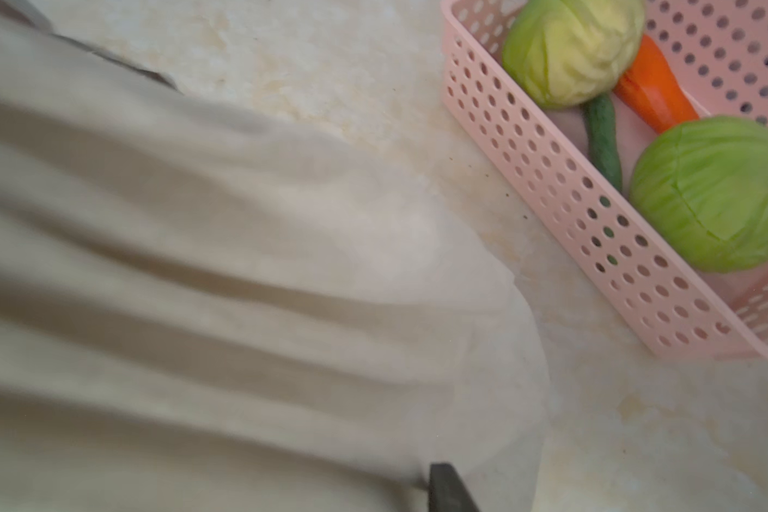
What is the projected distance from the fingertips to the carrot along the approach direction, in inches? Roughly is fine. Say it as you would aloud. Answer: ten inches
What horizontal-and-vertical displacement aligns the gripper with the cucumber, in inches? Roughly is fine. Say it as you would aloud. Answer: seven inches to the right, two inches up
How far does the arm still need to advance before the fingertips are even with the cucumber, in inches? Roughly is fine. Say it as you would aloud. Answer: ten inches
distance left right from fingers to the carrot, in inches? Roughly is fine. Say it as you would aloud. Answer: eight inches to the right
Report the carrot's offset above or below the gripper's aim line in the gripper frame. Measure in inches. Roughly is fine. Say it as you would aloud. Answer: three inches up
